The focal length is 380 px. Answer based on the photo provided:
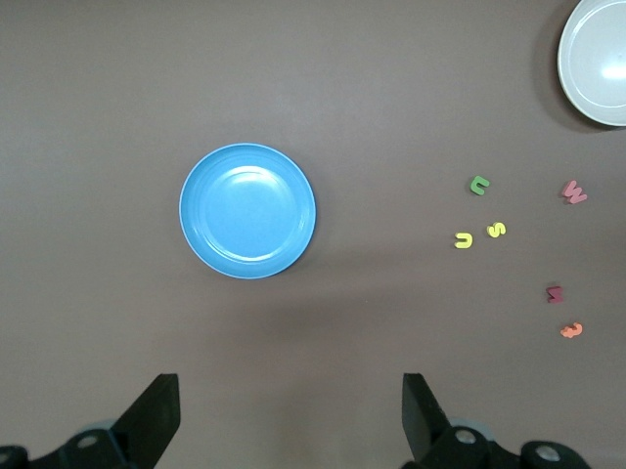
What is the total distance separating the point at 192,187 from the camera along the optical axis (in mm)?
551

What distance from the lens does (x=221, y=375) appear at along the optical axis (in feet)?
2.03

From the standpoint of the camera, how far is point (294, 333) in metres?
0.60

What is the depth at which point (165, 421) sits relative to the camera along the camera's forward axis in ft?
0.45

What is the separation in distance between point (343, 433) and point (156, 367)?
33.0cm

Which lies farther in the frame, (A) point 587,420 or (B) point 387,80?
(A) point 587,420

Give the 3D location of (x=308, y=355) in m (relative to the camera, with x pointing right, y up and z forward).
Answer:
(-0.012, -0.188, 0.611)

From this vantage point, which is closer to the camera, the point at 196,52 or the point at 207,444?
the point at 196,52

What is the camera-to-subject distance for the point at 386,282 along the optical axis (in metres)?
0.59

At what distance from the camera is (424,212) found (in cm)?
57.3

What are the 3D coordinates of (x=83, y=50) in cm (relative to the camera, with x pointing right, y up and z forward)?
(-33.0, 26.8, 53.4)

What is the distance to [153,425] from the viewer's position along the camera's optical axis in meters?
0.13

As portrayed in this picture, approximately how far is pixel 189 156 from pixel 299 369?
37.6 cm

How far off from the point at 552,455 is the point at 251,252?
19.88 inches

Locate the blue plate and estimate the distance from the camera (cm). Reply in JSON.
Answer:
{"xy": [246, 209], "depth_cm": 56.6}

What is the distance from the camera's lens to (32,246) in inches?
22.90

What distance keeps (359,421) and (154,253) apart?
0.43 m
